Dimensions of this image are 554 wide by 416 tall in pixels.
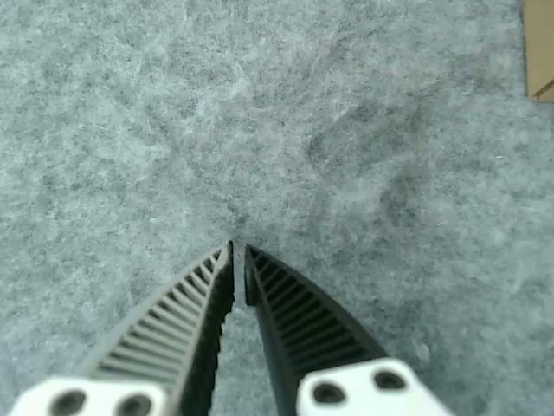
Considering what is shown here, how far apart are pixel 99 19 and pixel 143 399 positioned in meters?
0.15

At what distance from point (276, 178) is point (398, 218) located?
0.05 metres

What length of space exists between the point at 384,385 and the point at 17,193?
0.476ft

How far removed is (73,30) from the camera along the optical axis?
0.530 feet

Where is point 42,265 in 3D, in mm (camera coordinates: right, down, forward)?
(-85, 19, 143)

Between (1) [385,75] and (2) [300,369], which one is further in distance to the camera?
(1) [385,75]

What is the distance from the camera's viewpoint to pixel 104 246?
144 millimetres

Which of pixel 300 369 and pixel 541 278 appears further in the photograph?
pixel 541 278

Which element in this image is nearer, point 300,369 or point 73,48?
point 300,369

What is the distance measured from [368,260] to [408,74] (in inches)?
2.99

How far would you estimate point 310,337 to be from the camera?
9.1cm

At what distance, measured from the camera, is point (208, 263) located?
12.3 cm

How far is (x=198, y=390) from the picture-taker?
0.274 ft

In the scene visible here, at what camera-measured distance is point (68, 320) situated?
0.14 metres

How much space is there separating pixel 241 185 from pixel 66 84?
82 mm

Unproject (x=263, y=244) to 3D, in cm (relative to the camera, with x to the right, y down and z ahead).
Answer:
(-0.5, 1.2, 14.3)

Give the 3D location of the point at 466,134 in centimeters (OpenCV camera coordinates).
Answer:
(7.3, -3.0, 15.1)

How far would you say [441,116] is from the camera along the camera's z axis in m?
0.15

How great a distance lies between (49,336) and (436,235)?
0.14 m

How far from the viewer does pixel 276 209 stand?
14.5cm

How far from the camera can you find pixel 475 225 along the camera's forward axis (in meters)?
0.14
